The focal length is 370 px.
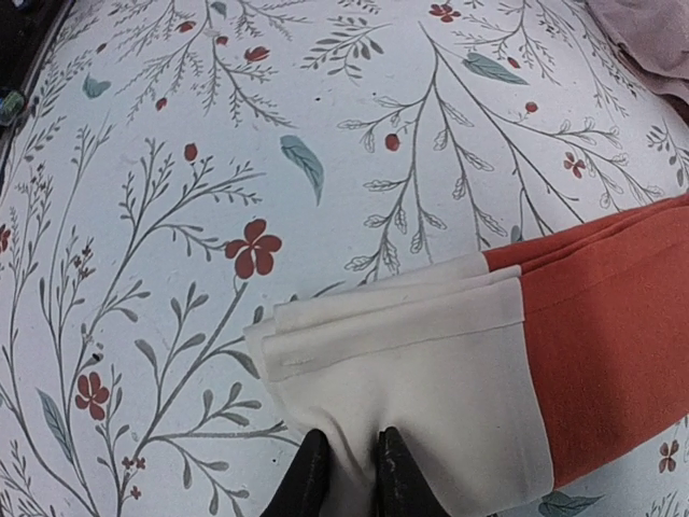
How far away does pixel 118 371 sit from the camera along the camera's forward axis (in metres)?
0.102

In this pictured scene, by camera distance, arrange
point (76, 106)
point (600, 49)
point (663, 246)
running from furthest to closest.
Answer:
1. point (600, 49)
2. point (76, 106)
3. point (663, 246)

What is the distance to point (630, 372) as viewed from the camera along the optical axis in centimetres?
9.1

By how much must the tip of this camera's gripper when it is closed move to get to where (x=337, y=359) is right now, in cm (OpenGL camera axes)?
(-0.4, 2.4, -0.6)

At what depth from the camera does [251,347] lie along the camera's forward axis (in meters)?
0.106

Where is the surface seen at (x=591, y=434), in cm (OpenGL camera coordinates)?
(7.5, -5.4, -8.5)

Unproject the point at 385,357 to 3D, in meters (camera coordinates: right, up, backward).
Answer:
(0.011, -0.028, -0.099)

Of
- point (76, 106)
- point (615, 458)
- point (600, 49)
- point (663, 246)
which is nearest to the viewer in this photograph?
point (615, 458)

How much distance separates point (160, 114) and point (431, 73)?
0.121m

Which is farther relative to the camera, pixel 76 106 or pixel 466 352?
pixel 76 106

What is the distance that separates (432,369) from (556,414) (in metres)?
0.041

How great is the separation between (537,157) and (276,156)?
104mm

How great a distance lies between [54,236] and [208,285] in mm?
78

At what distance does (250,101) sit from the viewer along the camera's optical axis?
0.458 ft

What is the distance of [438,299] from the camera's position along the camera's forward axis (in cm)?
10.1

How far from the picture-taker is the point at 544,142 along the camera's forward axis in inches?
5.33

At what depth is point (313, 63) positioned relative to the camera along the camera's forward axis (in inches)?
5.83

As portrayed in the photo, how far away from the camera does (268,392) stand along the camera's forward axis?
0.102 m

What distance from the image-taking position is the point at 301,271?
115mm

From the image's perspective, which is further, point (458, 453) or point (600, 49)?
point (600, 49)

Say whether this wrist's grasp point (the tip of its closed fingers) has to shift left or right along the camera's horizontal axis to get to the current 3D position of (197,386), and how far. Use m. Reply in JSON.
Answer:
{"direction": "left", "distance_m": 0.047}

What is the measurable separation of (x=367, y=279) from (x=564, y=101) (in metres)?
0.132

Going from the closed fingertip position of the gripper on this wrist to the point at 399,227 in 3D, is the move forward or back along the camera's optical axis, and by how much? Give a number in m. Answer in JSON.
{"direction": "forward", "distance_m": 0.027}

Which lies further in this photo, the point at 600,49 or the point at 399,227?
the point at 600,49

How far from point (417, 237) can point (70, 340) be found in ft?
0.424

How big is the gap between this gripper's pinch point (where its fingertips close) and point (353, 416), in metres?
0.009

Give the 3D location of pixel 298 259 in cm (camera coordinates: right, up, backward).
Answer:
(-1.5, -0.1, -11.6)
